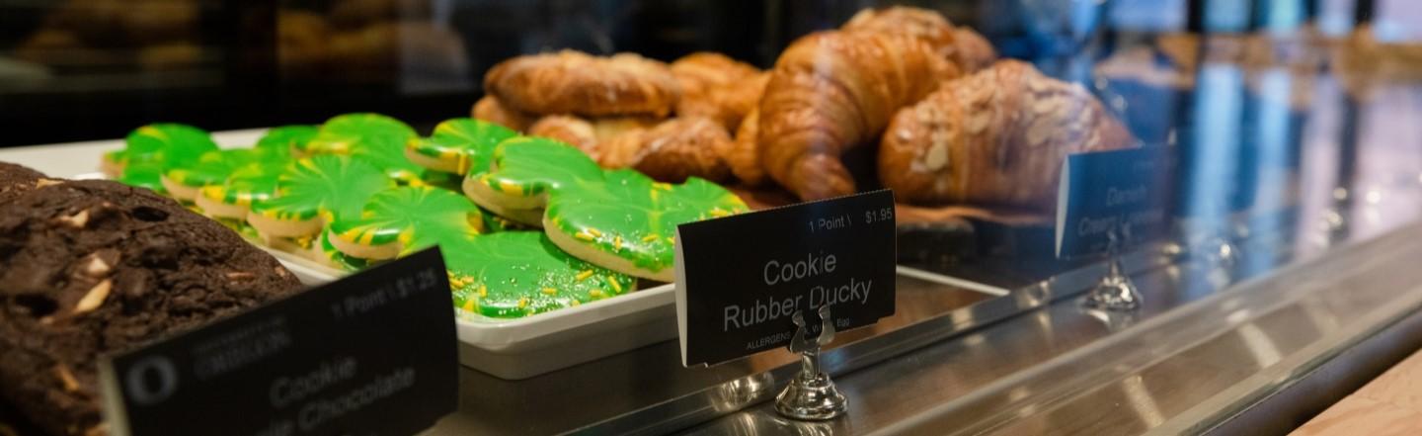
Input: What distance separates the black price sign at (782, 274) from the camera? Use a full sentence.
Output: The black price sign at (782, 274) lies at roughly 65 cm from the camera.
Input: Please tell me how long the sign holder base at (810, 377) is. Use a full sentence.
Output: The true length of the sign holder base at (810, 377), not its pixel size, is 4 cm.
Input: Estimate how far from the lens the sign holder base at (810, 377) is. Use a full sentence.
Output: The distance from the camera to the sign holder base at (810, 377) is 68 cm.
